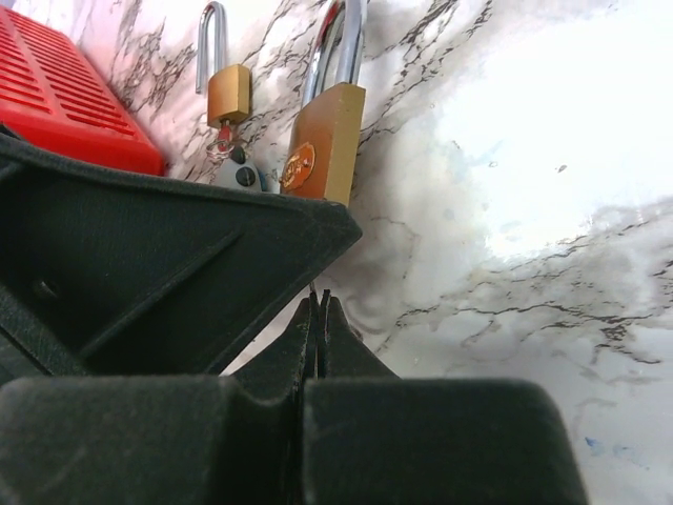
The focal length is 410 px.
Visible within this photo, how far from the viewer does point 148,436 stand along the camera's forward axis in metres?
0.03

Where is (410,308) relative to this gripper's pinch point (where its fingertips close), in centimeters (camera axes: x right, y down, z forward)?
(3.3, 0.1, 0.8)

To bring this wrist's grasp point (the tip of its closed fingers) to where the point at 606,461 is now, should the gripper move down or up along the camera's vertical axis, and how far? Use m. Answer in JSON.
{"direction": "down", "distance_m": 0.038}

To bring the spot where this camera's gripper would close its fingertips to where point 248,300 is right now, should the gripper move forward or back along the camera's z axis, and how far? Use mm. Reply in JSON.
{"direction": "back", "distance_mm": 36}

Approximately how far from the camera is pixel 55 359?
8.2cm

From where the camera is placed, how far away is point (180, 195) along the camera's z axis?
10.3 centimetres

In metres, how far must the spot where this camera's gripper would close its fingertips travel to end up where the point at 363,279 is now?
0.03

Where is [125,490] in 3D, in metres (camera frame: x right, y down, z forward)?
(-0.015, 0.017, 0.029)

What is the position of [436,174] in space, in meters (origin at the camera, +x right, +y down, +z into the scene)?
(0.035, -0.029, 0.150)

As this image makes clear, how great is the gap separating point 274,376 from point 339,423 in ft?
0.17

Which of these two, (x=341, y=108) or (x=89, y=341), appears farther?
(x=341, y=108)

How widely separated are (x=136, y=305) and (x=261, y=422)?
67 millimetres

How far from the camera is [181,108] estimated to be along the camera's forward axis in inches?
10.82

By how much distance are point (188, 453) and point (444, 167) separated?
13.5cm

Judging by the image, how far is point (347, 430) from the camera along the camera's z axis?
0.03m

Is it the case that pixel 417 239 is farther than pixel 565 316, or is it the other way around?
pixel 417 239

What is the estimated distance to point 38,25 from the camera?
1.215 feet

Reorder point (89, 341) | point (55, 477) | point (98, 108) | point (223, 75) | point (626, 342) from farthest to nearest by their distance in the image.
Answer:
point (98, 108) → point (223, 75) → point (626, 342) → point (89, 341) → point (55, 477)

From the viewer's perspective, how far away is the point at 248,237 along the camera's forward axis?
0.369 feet

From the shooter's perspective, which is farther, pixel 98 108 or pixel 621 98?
pixel 98 108

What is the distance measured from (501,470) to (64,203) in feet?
0.33

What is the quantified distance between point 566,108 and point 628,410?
8.7 cm

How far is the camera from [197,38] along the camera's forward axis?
0.26 m

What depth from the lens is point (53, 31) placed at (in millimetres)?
384

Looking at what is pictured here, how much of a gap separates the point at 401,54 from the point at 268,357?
128 millimetres

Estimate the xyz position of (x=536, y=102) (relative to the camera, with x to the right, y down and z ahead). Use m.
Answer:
(0.061, -0.047, 0.127)

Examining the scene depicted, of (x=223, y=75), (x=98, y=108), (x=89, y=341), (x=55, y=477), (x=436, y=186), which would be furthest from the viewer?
(x=98, y=108)
